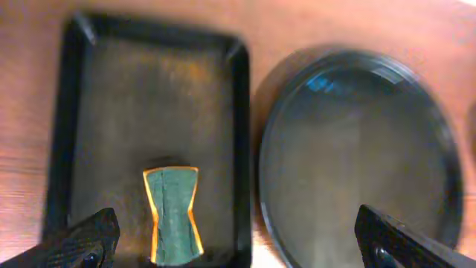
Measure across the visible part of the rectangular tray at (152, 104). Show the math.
Physical size ≈ 19.0 cm
Edges: (53, 135), (249, 153)
Apparent size = sqrt((249 - 53)^2 + (153 - 135)^2) = 197 px
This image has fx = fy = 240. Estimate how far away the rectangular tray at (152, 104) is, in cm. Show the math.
Depth = focal length * physical size / apparent size = 240 * 19.0 / 197 = 23.1 cm
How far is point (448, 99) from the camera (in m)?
0.415
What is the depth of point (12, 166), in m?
0.215
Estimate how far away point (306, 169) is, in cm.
30.8
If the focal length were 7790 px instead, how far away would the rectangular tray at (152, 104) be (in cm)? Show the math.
Depth = focal length * physical size / apparent size = 7790 * 19.0 / 197 = 751.3 cm
